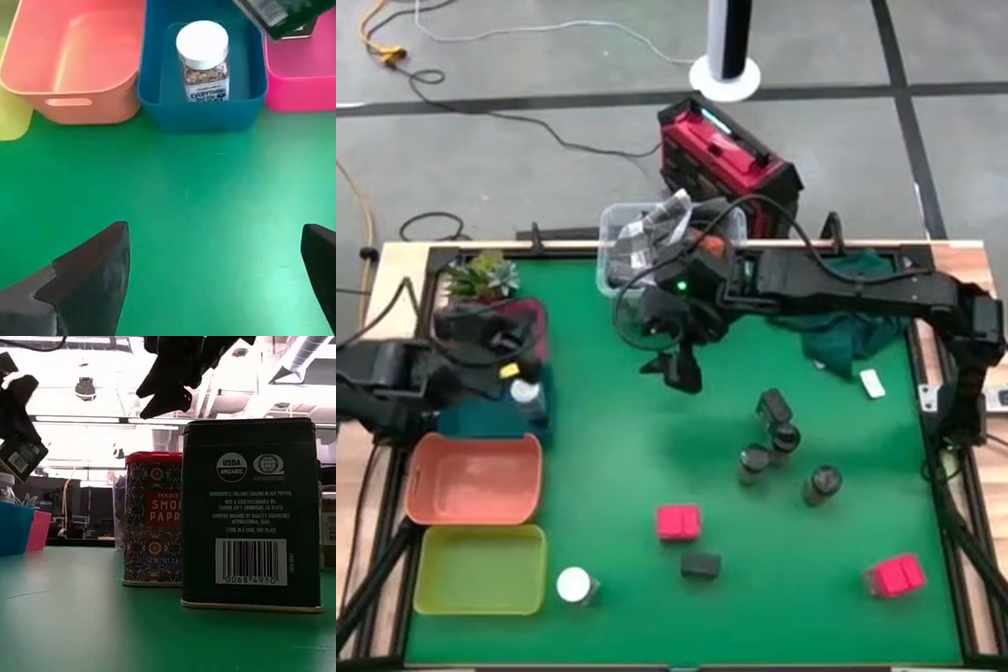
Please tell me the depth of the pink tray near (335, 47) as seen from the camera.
Looks like 40.0 centimetres.
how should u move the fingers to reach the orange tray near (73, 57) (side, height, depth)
Looks like 16.0 centimetres to the left, 5.6 centimetres up and 36.7 centimetres forward.
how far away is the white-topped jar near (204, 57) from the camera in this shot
I'd say 27.7 centimetres.
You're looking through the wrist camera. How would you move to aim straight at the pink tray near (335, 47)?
The offset is 17.2 centimetres to the right and 6.8 centimetres up.
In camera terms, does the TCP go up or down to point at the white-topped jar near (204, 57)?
In the picture, up.
